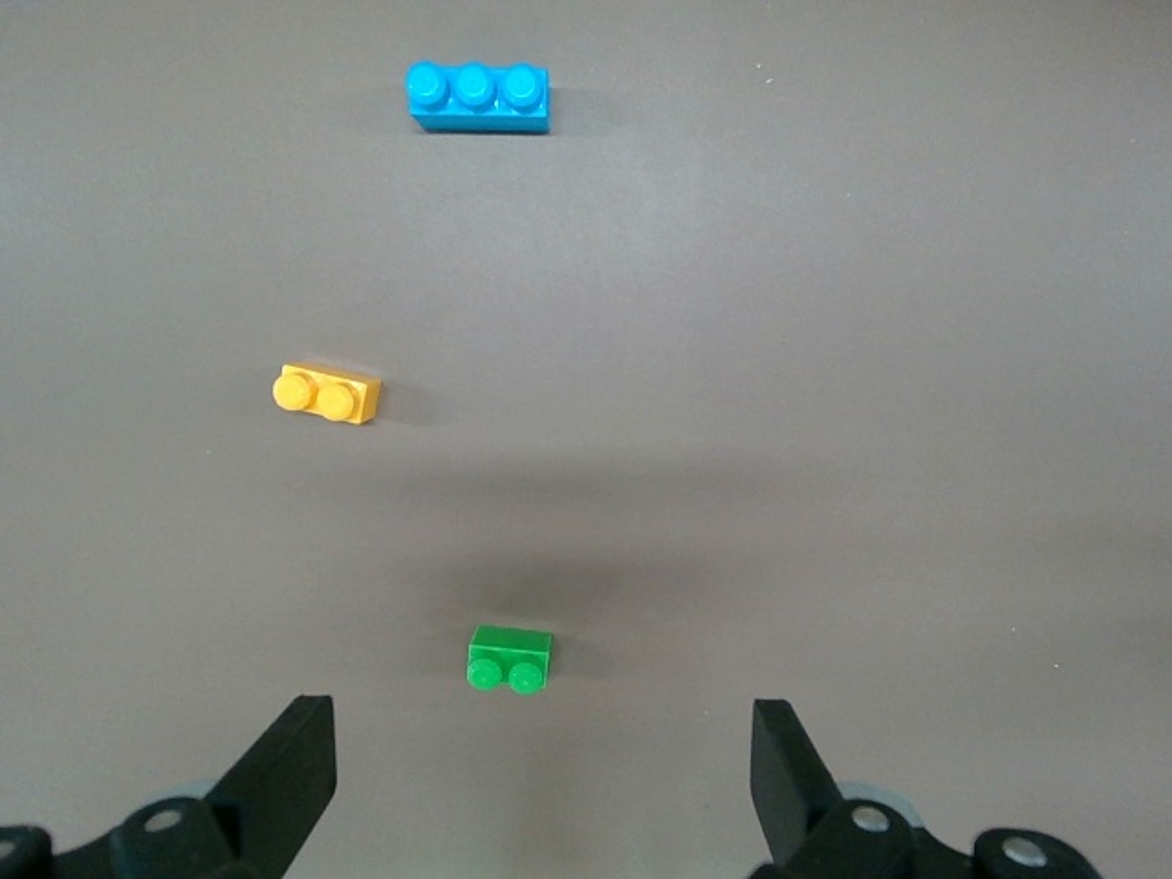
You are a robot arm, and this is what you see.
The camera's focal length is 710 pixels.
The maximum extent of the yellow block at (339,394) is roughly 3 in.
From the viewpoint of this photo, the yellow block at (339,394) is 20 in away.
